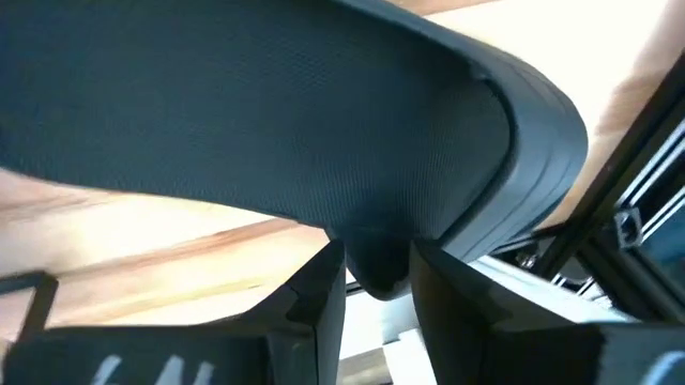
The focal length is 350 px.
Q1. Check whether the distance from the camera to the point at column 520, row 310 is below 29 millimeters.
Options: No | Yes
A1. No

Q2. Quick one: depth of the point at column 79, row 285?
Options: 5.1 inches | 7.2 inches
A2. 7.2 inches

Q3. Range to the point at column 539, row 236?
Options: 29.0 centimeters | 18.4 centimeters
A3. 29.0 centimeters

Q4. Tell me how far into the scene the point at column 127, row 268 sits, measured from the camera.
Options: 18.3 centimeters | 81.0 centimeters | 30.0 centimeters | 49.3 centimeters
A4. 18.3 centimeters

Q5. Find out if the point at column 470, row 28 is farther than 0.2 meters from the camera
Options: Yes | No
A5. No

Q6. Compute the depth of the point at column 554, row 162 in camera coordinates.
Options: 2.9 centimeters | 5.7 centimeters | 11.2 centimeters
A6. 11.2 centimeters

